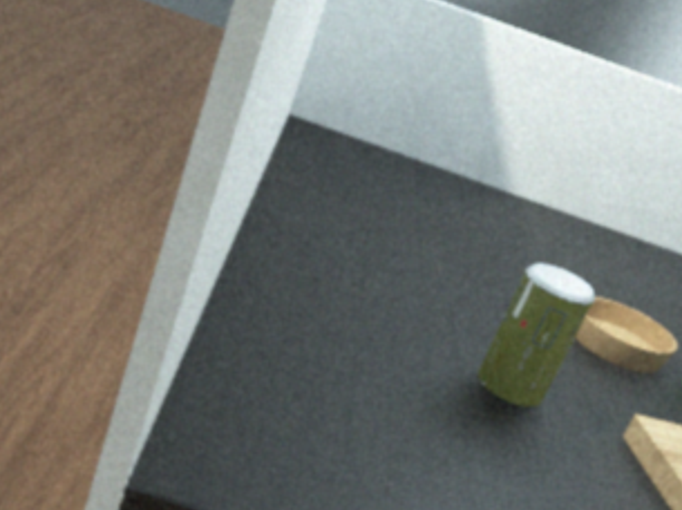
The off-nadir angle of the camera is 69°.
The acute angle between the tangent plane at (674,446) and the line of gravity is 89°.
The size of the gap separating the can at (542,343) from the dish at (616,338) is 16.6 cm.
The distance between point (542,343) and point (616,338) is 23.2 cm.
